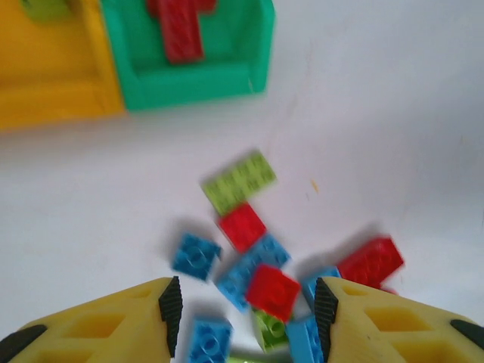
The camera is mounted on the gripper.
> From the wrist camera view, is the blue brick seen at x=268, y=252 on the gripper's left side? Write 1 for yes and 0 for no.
0
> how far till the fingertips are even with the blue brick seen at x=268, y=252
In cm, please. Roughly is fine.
13
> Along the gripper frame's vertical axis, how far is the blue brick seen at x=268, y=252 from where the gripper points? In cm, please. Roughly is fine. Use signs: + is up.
-9
